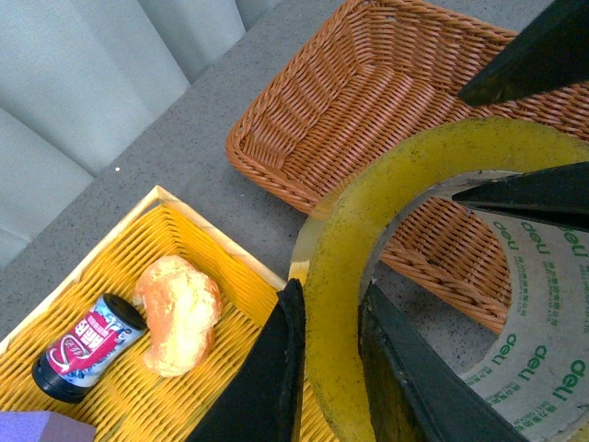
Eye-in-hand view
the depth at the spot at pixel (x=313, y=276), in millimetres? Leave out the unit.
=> 94
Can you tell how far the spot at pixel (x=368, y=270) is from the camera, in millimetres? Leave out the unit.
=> 96
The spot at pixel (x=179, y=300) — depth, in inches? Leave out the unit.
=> 10.9
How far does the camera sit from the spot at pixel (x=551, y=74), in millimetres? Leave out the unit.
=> 86
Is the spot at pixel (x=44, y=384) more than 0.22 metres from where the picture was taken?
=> yes
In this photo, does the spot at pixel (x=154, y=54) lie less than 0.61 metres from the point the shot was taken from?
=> yes
